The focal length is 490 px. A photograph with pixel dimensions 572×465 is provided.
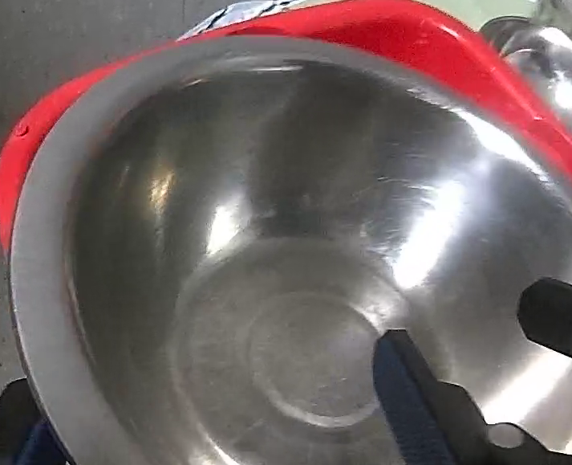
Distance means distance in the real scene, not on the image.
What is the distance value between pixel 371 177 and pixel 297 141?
3.1 cm

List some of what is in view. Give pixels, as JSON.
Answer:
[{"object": "large steel bowl", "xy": [273, 288]}, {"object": "red tray", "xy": [361, 31]}]

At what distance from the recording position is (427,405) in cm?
9.4

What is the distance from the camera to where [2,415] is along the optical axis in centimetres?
8.4

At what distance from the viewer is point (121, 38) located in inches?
45.83

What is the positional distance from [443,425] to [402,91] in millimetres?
123

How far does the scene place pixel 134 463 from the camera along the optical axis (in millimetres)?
81

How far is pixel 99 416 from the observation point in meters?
0.084

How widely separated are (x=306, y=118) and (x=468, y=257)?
7.8 centimetres

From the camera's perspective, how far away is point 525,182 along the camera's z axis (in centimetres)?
16.9

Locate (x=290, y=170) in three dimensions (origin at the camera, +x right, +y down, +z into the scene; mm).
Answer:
(2, -21, 172)

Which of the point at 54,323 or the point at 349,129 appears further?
the point at 349,129

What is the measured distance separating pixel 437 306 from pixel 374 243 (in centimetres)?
3.3

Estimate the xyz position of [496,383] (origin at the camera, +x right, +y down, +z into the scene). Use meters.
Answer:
(0.077, 0.055, 0.164)

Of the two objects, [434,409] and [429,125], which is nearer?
[434,409]

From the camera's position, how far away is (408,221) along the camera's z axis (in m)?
0.178

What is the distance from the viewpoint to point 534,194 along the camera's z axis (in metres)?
0.168
